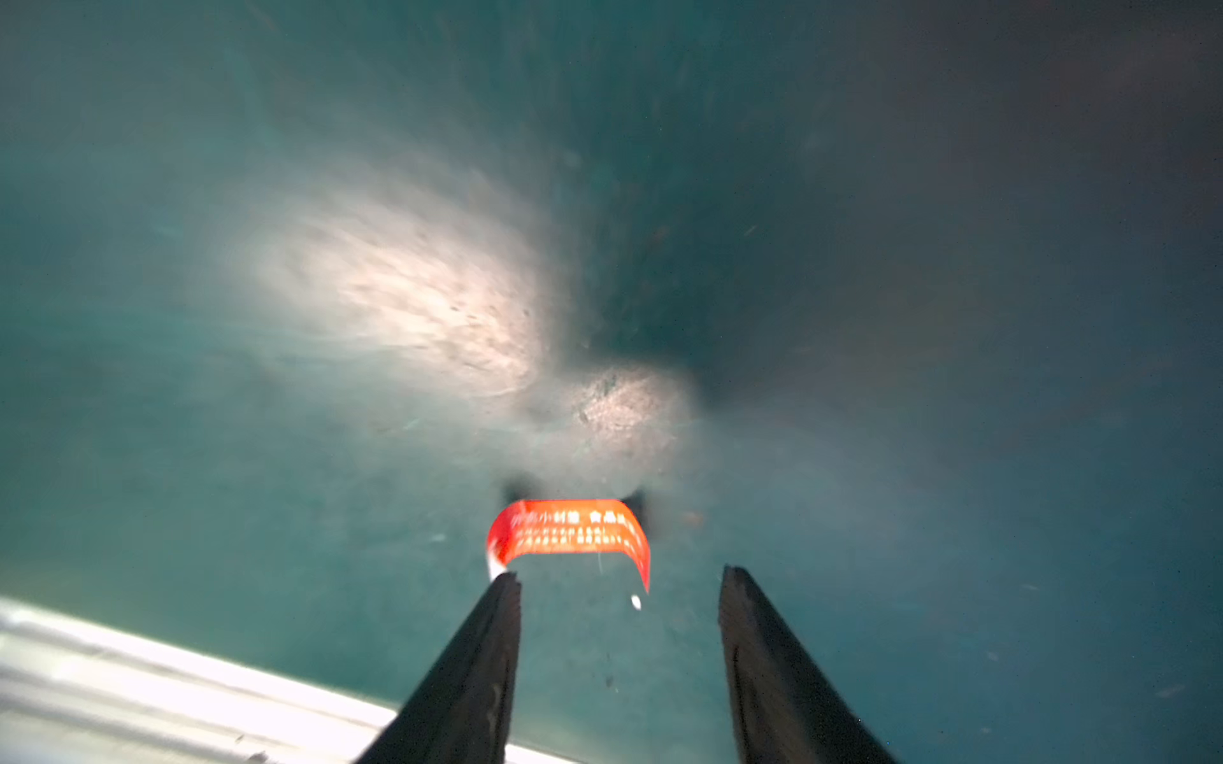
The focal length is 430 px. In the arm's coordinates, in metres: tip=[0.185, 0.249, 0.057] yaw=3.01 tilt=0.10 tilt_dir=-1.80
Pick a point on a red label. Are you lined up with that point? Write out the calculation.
Red label: at (570, 531)
Spot straight below the gripper: (613, 480)
Error right in the picture: about -0.015 m
Error up in the picture: about -0.018 m
Picture right, in the arm's axes = (cos(yaw), sin(yaw)) = (cos(3.01), sin(3.01)) = (-0.991, 0.131)
Picture up, in the arm's axes = (-sin(yaw), cos(yaw)) = (-0.131, -0.991)
Move = error right * picture right + error up * picture up = -0.015 * (-0.991, 0.131) + (-0.018) * (-0.131, -0.991) = (0.017, 0.016) m
Goal = tip + move = (0.185, 0.249) + (0.017, 0.016) = (0.202, 0.265) m
Distance to move = sqrt(0.017^2 + 0.016^2) = 0.023 m
Lined up (within 0.02 m)? 0.023 >= 0.02, so no
